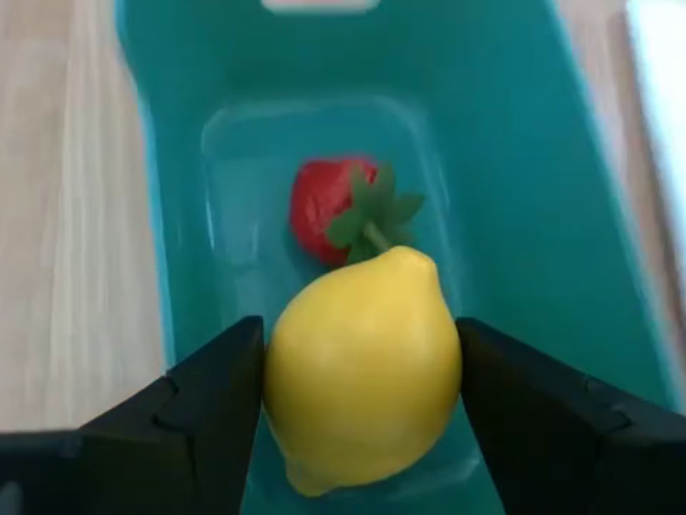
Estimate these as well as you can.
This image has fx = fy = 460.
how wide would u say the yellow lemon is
approximately 41 mm
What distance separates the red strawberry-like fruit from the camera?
approximately 130 mm
